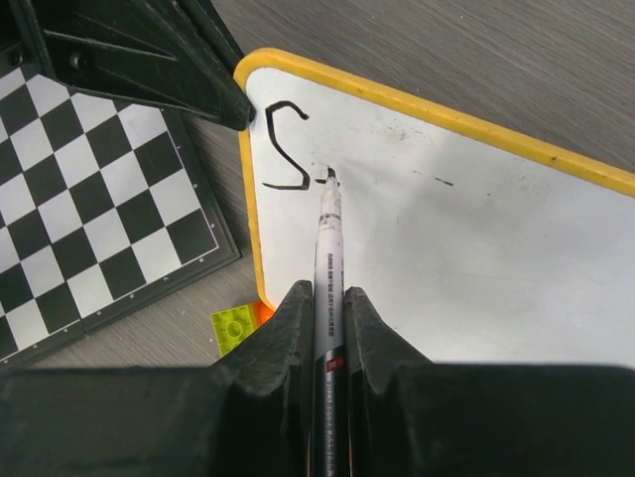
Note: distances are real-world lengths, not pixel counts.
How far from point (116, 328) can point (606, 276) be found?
377 millimetres

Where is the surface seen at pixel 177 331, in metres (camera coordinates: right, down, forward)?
(-0.120, 0.080, 0.375)

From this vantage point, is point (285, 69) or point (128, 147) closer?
point (285, 69)

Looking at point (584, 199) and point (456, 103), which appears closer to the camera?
point (584, 199)

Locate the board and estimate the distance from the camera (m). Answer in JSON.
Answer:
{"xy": [519, 258], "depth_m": 0.173}

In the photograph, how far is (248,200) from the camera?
0.781 ft

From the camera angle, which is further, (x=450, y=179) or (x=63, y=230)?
(x=63, y=230)

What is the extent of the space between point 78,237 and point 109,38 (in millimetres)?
251

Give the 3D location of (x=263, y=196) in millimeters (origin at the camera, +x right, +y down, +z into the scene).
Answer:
(-28, -22, 229)

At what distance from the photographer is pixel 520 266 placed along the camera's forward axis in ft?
0.58

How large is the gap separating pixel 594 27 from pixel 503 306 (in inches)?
9.24

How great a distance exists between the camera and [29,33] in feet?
0.56

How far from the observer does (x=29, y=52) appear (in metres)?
0.18

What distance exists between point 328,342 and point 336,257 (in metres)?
0.04

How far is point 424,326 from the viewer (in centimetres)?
24.3

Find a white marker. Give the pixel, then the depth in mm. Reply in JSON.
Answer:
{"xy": [328, 239], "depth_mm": 150}

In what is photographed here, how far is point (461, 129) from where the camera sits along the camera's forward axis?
144mm

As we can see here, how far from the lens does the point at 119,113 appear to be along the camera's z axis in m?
0.37

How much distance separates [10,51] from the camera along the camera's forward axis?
174 mm
